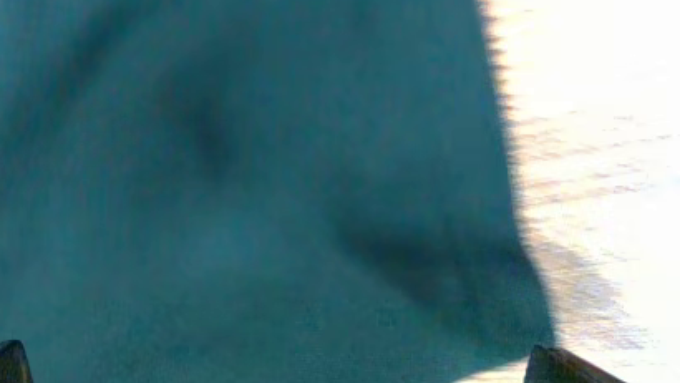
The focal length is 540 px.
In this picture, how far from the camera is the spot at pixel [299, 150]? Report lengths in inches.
6.3 inches.
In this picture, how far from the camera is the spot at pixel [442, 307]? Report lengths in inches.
6.4 inches.
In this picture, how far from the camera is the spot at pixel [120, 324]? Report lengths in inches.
7.5 inches.
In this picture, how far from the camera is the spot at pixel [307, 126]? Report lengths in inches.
6.2 inches.
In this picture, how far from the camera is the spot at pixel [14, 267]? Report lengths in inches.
7.8 inches.
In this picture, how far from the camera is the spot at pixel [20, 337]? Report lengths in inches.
8.1 inches.
